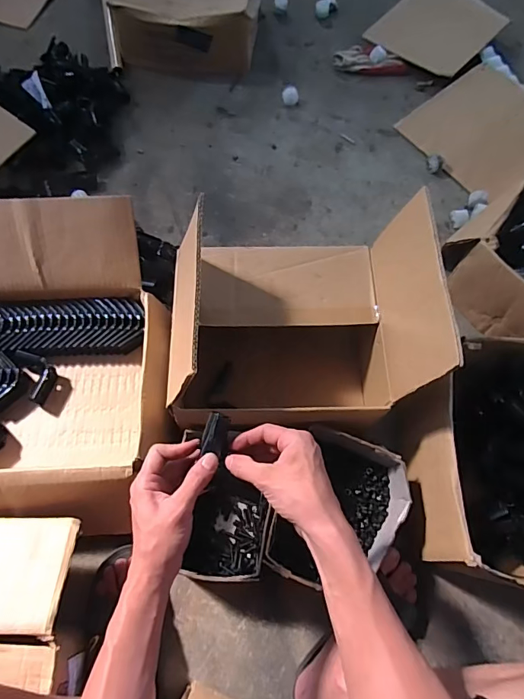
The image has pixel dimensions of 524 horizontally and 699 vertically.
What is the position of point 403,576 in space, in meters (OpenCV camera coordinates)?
(0.202, 0.327, 0.624)

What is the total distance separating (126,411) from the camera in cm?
65.7

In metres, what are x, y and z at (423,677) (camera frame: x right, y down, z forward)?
(0.120, 0.245, 0.321)

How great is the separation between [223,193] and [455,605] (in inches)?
33.26

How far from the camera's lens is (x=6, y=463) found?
2.003 feet

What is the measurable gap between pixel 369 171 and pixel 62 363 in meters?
0.749

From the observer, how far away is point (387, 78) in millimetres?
1095

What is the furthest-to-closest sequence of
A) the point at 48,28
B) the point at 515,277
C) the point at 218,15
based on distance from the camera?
the point at 48,28 > the point at 218,15 > the point at 515,277

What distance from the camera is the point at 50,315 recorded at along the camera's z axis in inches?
27.38

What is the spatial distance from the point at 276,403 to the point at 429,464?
10.50 inches

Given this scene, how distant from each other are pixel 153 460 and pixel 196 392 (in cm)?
28.8

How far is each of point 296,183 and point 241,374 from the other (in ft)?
1.539

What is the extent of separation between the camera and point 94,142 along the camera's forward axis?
96.8cm

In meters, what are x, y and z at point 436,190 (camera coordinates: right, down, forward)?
(0.366, -0.331, 0.963)

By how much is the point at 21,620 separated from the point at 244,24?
119.4 cm

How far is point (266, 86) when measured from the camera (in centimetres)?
109.3

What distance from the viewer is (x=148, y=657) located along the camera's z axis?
14.11 inches

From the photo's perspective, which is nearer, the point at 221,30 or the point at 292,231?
the point at 292,231

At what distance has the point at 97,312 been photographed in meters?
0.700

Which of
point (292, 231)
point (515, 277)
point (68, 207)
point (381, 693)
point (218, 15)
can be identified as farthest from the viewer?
point (218, 15)

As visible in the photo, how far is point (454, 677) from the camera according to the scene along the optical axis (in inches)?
16.96

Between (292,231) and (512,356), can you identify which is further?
(292,231)

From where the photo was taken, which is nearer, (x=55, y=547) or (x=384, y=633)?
(x=384, y=633)
